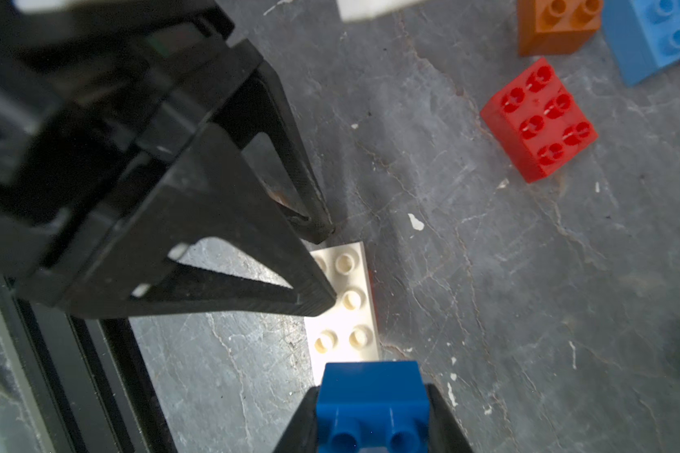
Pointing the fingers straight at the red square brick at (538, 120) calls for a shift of 8.3 centimetres right and 7.8 centimetres up.
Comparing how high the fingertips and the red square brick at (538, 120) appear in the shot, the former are lower.
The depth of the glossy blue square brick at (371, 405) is 7.7 centimetres.
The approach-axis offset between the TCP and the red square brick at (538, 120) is 8.8 centimetres.
